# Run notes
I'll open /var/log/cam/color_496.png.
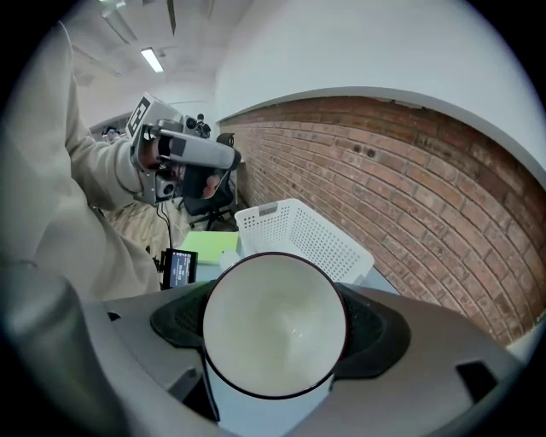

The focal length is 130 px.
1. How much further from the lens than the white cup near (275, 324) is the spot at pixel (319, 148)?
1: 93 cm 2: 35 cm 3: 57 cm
3: 57 cm
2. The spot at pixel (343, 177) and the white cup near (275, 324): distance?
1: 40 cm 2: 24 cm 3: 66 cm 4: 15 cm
3: 66 cm
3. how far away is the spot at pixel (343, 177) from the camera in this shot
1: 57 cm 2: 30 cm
1: 57 cm
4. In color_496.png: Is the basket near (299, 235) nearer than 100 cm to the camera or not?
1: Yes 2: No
1: Yes
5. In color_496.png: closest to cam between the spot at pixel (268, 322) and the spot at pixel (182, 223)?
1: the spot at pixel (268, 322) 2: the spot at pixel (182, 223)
1: the spot at pixel (268, 322)
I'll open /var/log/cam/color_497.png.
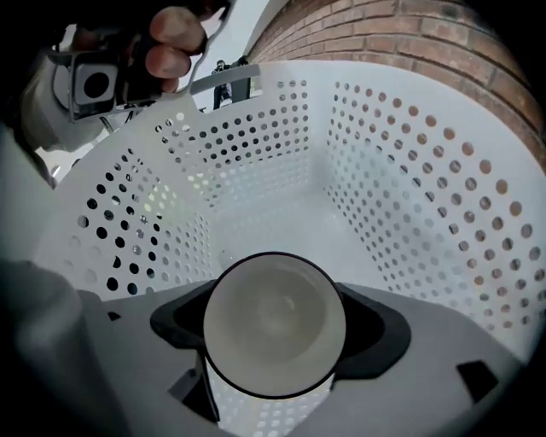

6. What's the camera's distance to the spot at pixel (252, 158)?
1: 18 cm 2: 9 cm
1: 18 cm
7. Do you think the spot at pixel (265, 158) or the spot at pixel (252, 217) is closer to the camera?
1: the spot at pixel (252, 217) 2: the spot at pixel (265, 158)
2: the spot at pixel (265, 158)
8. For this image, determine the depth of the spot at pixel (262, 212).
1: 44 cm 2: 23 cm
2: 23 cm
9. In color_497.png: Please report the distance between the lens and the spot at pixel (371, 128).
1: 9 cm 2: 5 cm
1: 9 cm
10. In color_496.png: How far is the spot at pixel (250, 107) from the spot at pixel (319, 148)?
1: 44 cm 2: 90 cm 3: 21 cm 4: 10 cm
2: 90 cm
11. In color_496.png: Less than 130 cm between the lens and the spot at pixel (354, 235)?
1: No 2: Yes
2: Yes
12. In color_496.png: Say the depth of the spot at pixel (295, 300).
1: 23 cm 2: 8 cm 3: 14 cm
2: 8 cm
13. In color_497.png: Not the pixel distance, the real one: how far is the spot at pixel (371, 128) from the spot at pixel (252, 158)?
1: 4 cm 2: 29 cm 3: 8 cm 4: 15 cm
4: 15 cm
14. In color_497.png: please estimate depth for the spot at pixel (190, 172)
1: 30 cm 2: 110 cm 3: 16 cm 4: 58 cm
3: 16 cm
